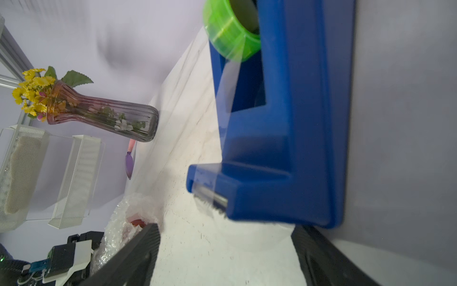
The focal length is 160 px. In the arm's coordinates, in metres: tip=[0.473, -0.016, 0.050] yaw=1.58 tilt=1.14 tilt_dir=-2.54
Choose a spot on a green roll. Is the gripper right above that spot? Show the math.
Green roll: at (235, 42)
Spot straight below the gripper: (266, 228)
Gap right in the picture ~ 0.045 m (measured in the arm's xy plane; from this camera angle, the point appears left of the landing spot)
Gap up in the picture ~ 0.079 m
Picture right, in the arm's axes = (cos(yaw), sin(yaw)) = (cos(1.58), sin(1.58)) = (-0.009, 1.000)
Picture up, in the arm's axes = (-sin(yaw), cos(yaw)) = (-1.000, -0.009)
Move = gap right * picture right + gap up * picture up = 0.045 * (-0.009, 1.000) + 0.079 * (-1.000, -0.009) = (-0.079, 0.044) m
New position = tip + move = (0.473, -0.016) + (-0.079, 0.044) = (0.394, 0.028) m
Length of the move = sqrt((-0.079)**2 + 0.044**2) = 0.090 m
Lined up (within 0.02 m)? 0.090 >= 0.02, so no
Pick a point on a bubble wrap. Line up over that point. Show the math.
Bubble wrap: at (137, 206)
Spot straight below the gripper: (266, 228)
Gap right in the picture ~ -0.254 m
Gap up in the picture ~ 0.015 m
Picture right, in the arm's axes = (cos(yaw), sin(yaw)) = (cos(1.58), sin(1.58)) = (-0.009, 1.000)
Picture up, in the arm's axes = (-sin(yaw), cos(yaw)) = (-1.000, -0.009)
Move = gap right * picture right + gap up * picture up = -0.254 * (-0.009, 1.000) + 0.015 * (-1.000, -0.009) = (-0.013, -0.254) m
New position = tip + move = (0.473, -0.016) + (-0.013, -0.254) = (0.460, -0.270) m
Length of the move = sqrt((-0.013)**2 + (-0.254)**2) = 0.254 m
Lined up to begin with (within 0.02 m)? 0.254 >= 0.02, so no
